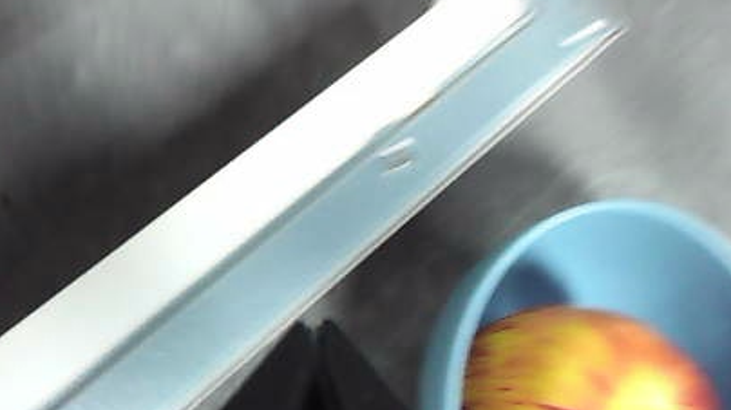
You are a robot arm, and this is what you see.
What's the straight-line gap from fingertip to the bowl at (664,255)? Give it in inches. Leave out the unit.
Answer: 6.9
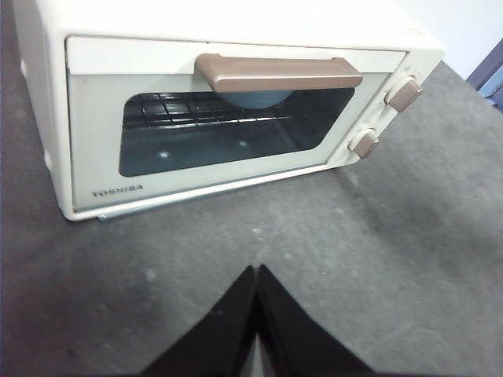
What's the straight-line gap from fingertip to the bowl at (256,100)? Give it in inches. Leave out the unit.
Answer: 7.8
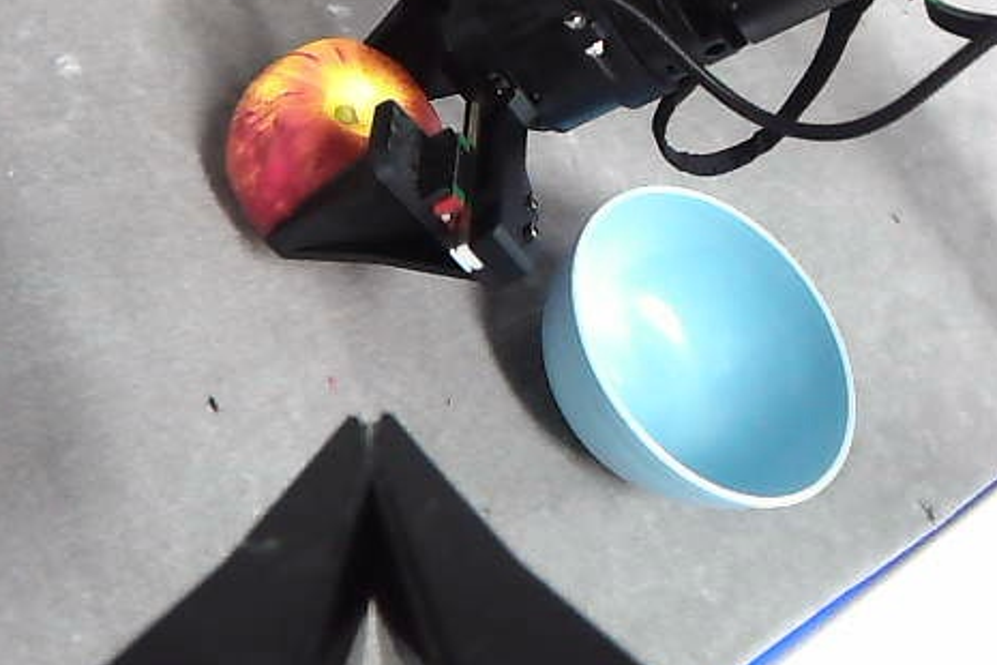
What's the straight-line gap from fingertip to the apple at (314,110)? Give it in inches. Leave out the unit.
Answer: 8.1
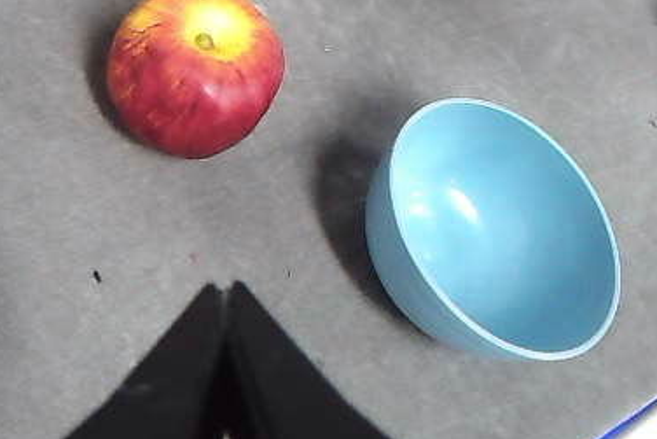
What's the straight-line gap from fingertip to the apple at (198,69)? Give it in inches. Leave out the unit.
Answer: 7.8
